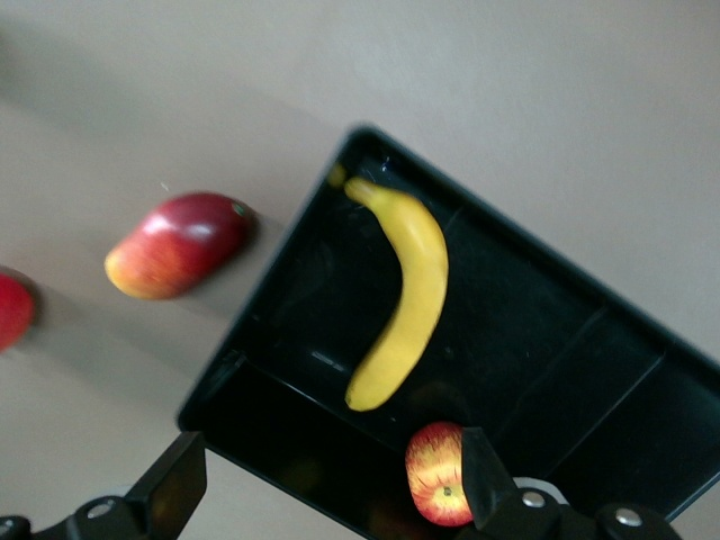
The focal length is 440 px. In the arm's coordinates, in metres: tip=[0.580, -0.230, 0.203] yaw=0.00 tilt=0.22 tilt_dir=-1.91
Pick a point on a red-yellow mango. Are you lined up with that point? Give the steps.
Red-yellow mango: pixel (179, 241)
Where the gripper would land: (369, 276)
Gap right in the picture ≈ -0.132 m
Gap up in the picture ≈ 0.043 m
Picture right, in the arm's axes = (cos(yaw), sin(yaw)) = (cos(0.00), sin(0.00)) = (1.000, 0.000)
Picture up, in the arm's axes = (-sin(yaw), cos(yaw)) = (0.000, 1.000)
Move = gap right × picture right + gap up × picture up = -0.132 × (1.000, 0.000) + 0.043 × (0.000, 1.000) = (-0.132, 0.043) m
Target = tip + move = (0.580, -0.230) + (-0.132, 0.043) = (0.448, -0.187) m
Distance to move = √((-0.132)² + 0.043²) = 0.139 m
Lined up (within 0.02 m)? 0.139 ≥ 0.02, so no
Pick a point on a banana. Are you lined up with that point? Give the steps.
Banana: pixel (405, 287)
Where the gripper would land: (369, 276)
Gap right in the picture ≈ 0.029 m
Gap up in the picture ≈ 0.004 m
Picture right, in the arm's axes = (cos(yaw), sin(yaw)) = (cos(0.00), sin(0.00)) = (1.000, 0.000)
Picture up, in the arm's axes = (-sin(yaw), cos(yaw)) = (0.000, 1.000)
Move = gap right × picture right + gap up × picture up = 0.029 × (1.000, 0.000) + 0.004 × (0.000, 1.000) = (0.029, 0.004) m
Target = tip + move = (0.580, -0.230) + (0.029, 0.004) = (0.609, -0.226) m
Distance to move = √(0.029² + 0.004²) = 0.029 m
Lined up (within 0.02 m)? 0.029 ≥ 0.02, so no
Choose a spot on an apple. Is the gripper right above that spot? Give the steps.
Apple: pixel (440, 491)
Where the gripper would land: (369, 276)
Gap right in the picture ≈ 0.057 m
Gap up in the picture ≈ -0.157 m
Picture right, in the arm's axes = (cos(yaw), sin(yaw)) = (cos(0.00), sin(0.00)) = (1.000, 0.000)
Picture up, in the arm's axes = (-sin(yaw), cos(yaw)) = (0.000, 1.000)
Move = gap right × picture right + gap up × picture up = 0.057 × (1.000, 0.000) + (-0.157) × (0.000, 1.000) = (0.057, -0.157) m
Target = tip + move = (0.580, -0.230) + (0.057, -0.157) = (0.637, -0.387) m
Distance to move = √(0.057² + (-0.157)²) = 0.167 m
Lined up (within 0.02 m)? 0.167 ≥ 0.02, so no
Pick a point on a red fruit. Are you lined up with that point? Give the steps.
Red fruit: pixel (12, 309)
Where the gripper would land: (369, 276)
Gap right in the picture ≈ -0.292 m
Gap up in the picture ≈ -0.018 m
Picture right, in the arm's axes = (cos(yaw), sin(yaw)) = (cos(0.00), sin(0.00)) = (1.000, 0.000)
Picture up, in the arm's axes = (-sin(yaw), cos(yaw)) = (0.000, 1.000)
Move = gap right × picture right + gap up × picture up = -0.292 × (1.000, 0.000) + (-0.018) × (0.000, 1.000) = (-0.292, -0.018) m
Target = tip + move = (0.580, -0.230) + (-0.292, -0.018) = (0.288, -0.248) m
Distance to move = √((-0.292)² + (-0.018)²) = 0.293 m
Lined up (within 0.02 m)? 0.293 ≥ 0.02, so no
